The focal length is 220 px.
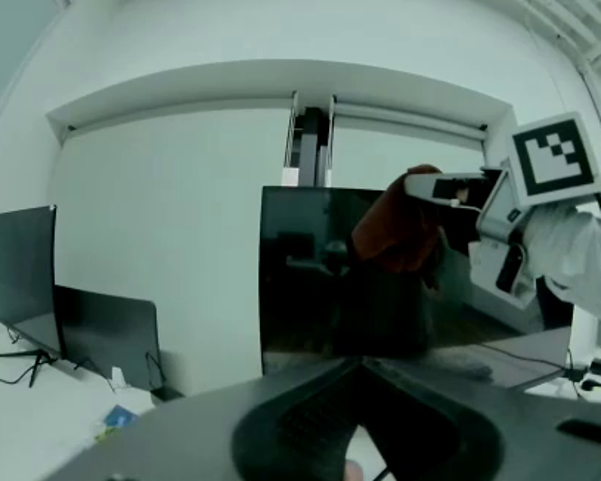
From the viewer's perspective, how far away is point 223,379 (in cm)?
67.6

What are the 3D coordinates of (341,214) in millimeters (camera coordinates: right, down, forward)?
(56, -36, 305)

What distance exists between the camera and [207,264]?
73.2 cm

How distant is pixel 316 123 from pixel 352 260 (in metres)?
0.748

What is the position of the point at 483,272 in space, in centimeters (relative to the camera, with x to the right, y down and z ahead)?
(16.4, 2.9, 15.6)

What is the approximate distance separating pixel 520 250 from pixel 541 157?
0.264 feet

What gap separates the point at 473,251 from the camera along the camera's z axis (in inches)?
6.59

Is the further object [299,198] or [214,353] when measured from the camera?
[214,353]

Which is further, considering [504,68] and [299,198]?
[504,68]

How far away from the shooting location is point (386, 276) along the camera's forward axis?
0.948ft

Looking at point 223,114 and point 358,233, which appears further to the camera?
point 223,114

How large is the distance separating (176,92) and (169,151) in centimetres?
24.6

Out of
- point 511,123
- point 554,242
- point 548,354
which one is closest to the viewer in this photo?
point 554,242

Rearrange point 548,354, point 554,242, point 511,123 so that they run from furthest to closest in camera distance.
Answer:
point 511,123
point 548,354
point 554,242

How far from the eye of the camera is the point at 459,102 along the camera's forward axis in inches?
25.49

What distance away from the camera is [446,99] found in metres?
0.656

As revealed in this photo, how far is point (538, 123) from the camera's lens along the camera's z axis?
9.3cm

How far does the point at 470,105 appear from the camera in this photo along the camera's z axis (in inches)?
25.37

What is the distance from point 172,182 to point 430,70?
1.005 metres

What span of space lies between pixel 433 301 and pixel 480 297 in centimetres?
8.7

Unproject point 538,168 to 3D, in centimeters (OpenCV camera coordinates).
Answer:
(16.2, -5.5, 9.6)

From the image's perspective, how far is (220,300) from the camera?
712mm

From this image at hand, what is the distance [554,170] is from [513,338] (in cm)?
33.5
